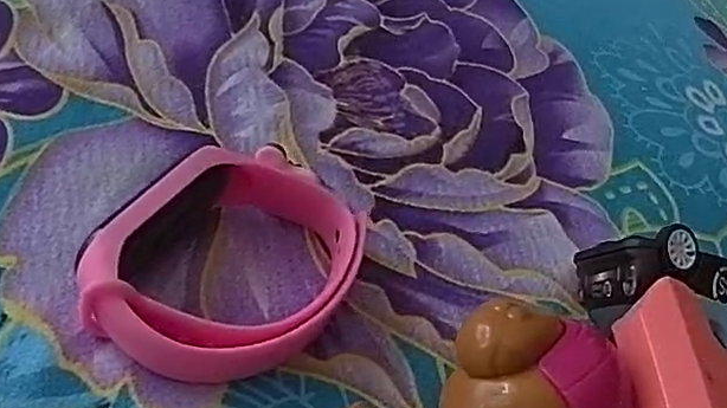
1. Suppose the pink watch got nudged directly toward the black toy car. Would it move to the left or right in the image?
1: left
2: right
2
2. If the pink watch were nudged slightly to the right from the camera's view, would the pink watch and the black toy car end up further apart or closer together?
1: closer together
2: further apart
1
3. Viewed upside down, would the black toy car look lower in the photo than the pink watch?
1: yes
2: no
1
